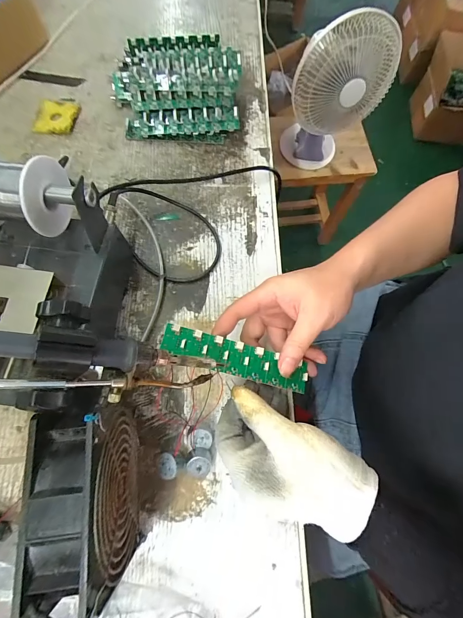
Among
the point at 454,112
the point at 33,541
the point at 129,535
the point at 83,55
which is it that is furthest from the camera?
the point at 454,112

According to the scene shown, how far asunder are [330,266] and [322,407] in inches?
10.01

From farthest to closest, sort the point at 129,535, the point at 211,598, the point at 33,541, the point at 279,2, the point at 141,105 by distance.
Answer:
1. the point at 279,2
2. the point at 141,105
3. the point at 211,598
4. the point at 129,535
5. the point at 33,541

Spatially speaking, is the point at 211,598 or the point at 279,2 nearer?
the point at 211,598

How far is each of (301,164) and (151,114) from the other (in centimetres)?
50.3

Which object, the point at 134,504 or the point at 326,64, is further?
the point at 326,64

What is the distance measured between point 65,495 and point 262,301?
201 mm

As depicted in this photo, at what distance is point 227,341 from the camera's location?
27.5 cm

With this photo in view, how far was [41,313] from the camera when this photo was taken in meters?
0.19

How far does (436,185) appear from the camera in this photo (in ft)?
1.17

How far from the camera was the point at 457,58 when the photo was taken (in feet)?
3.83

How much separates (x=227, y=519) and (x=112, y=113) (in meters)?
0.53

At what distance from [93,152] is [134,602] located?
1.632ft

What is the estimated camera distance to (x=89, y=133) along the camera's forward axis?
0.42 m

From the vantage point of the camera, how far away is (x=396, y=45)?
557 millimetres

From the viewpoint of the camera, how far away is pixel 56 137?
16.24 inches

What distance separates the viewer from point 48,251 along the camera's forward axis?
288mm

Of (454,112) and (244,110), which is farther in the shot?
(454,112)

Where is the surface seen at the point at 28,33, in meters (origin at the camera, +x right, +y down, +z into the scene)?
(-0.319, -0.435, 0.472)

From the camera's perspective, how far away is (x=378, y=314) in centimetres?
42.4

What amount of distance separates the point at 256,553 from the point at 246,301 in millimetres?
230

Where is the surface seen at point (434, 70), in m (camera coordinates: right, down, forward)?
(0.796, -0.934, 1.175)

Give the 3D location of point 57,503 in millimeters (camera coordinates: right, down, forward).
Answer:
(-104, 116, 179)
